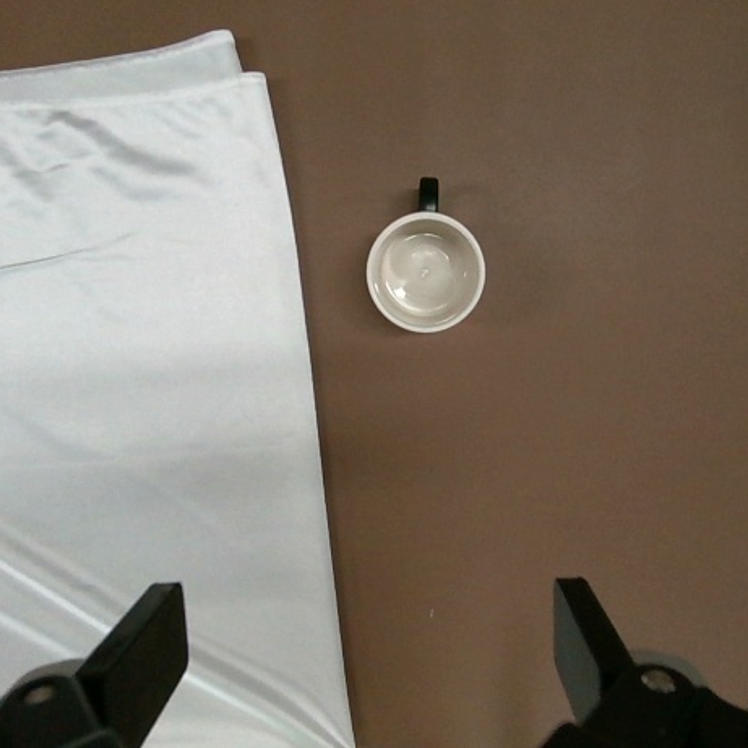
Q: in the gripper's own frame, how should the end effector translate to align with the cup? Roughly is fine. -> Right: 0.03 m / up: 0.10 m.
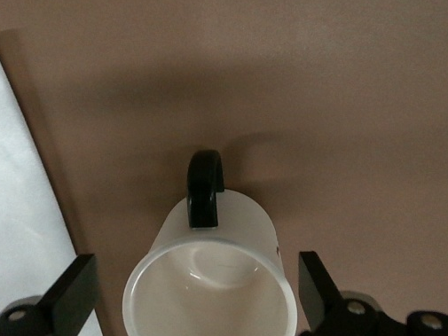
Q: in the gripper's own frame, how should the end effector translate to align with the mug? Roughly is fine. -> Right: 0.00 m / down: 0.07 m.
